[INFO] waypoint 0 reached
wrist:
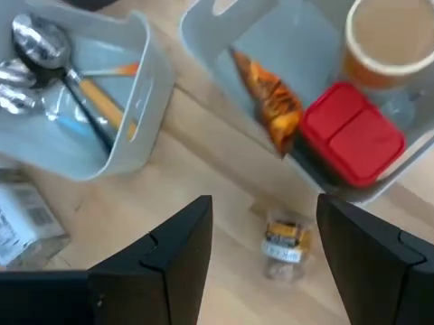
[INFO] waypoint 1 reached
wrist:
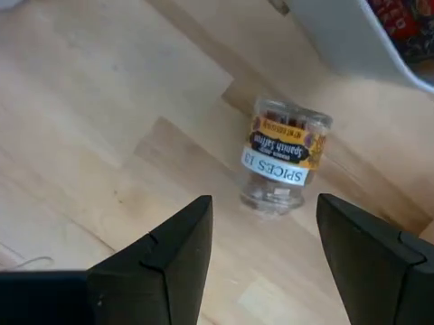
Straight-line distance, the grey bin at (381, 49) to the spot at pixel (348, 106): 0.081 m.
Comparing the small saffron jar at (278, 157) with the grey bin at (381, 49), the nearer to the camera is the grey bin.
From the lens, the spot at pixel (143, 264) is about 0.060 m away.
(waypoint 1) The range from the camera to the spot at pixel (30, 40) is 0.168 m.
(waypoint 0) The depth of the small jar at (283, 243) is 0.235 m.
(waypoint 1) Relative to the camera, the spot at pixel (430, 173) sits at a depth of 0.176 m.
